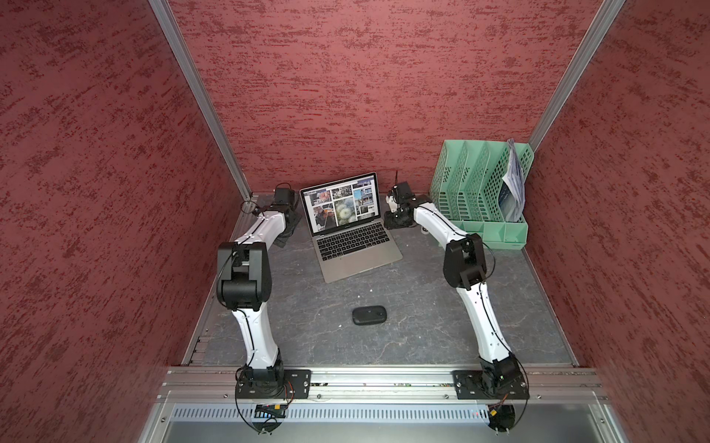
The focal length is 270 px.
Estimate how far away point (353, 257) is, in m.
1.021
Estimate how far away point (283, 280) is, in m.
0.961
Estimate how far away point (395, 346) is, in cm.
82.4
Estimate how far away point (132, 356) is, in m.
0.653
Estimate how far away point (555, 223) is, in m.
0.939
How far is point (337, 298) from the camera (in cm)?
92.1
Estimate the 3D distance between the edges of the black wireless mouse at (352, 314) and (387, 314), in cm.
11.3
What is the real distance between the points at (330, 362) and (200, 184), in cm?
72.9
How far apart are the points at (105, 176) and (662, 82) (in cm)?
125.4
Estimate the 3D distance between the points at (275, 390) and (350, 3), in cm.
103.7
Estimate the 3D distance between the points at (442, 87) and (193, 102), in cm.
82.8
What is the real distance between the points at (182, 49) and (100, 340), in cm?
78.7
